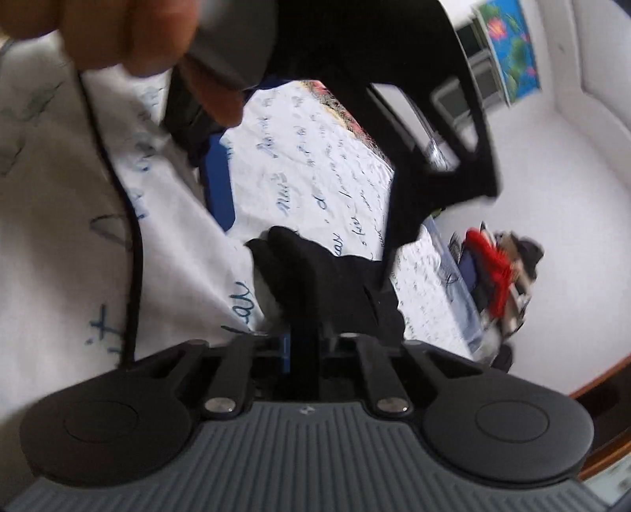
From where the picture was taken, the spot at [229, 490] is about 3 centimetres away.
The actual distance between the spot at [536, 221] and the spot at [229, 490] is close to 313 centimetres.
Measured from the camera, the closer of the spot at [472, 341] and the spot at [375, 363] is the spot at [375, 363].
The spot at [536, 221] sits 222 centimetres from the camera.
